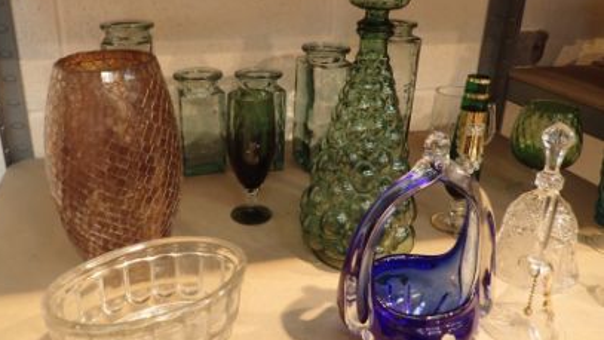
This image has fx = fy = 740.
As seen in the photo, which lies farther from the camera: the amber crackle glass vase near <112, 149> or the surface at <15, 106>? The surface at <15, 106>.
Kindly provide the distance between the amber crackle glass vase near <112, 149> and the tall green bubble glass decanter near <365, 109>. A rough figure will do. 255 mm.
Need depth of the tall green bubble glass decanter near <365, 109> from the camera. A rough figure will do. 751 mm.
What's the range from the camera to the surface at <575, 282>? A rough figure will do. 745 mm.
